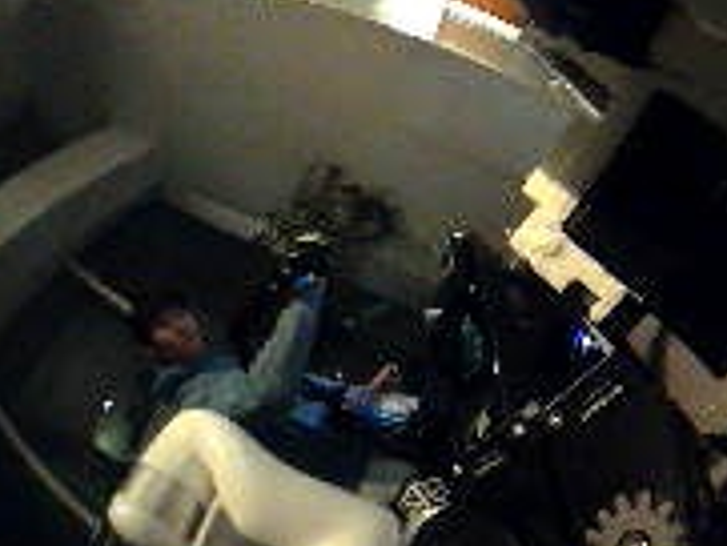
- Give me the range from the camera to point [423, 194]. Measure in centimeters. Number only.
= 199
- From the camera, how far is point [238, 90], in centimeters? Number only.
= 192
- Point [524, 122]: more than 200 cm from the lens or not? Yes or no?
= No
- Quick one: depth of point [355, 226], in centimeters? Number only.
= 232
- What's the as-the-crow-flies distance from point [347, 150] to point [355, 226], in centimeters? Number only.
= 59
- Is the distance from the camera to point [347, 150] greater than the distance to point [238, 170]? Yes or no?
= No
